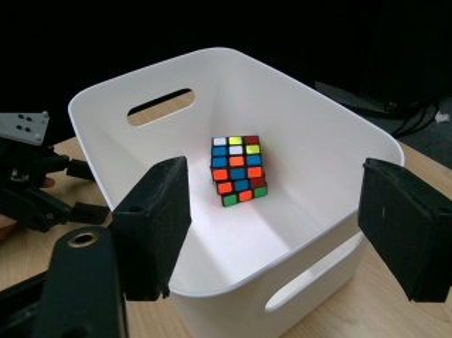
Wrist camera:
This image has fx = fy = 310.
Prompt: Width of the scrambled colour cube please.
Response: 2.2 inches.

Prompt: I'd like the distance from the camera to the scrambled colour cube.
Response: 13.3 inches.

